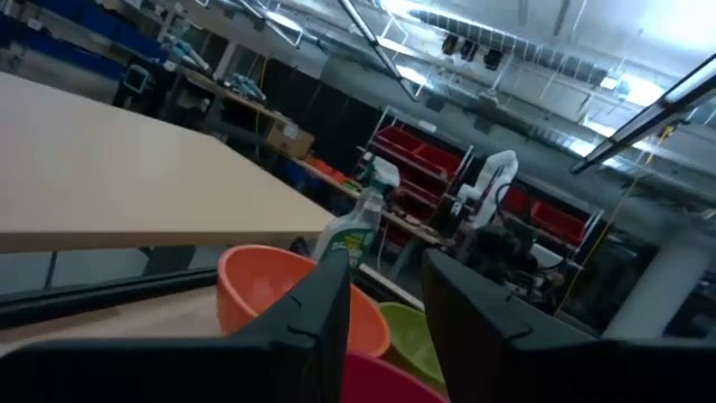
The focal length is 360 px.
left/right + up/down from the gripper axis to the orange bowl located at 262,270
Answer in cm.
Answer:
left by 15 cm, down by 20 cm
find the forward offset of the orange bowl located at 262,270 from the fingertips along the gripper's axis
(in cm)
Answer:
34 cm
